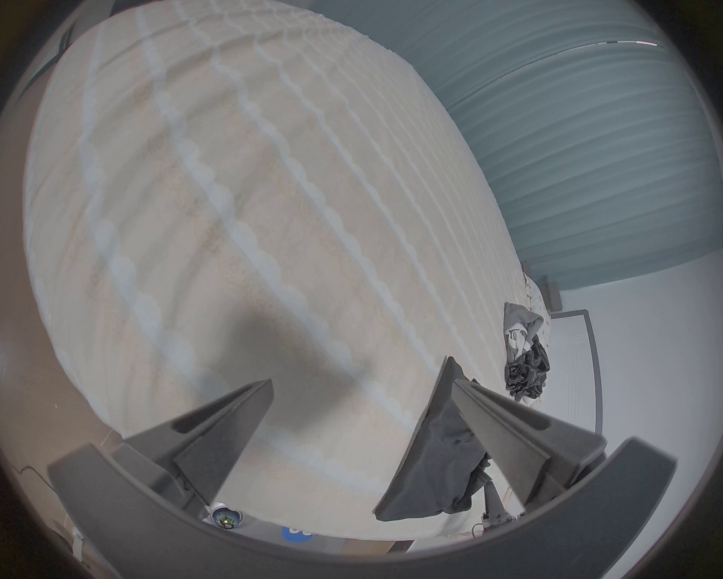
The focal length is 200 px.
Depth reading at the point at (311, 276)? The depth of the point at (311, 276) is 150 millimetres.
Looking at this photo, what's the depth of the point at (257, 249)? In this image, the depth of the point at (257, 249) is roughly 125 millimetres.
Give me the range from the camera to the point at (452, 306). The image puts the point at (452, 306) at a depth of 288 millimetres.
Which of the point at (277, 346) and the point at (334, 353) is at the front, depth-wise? Looking at the point at (277, 346) and the point at (334, 353), what sits nearer the lens is the point at (277, 346).
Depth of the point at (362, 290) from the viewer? Seen from the camera, the point at (362, 290) lies at a depth of 181 millimetres.
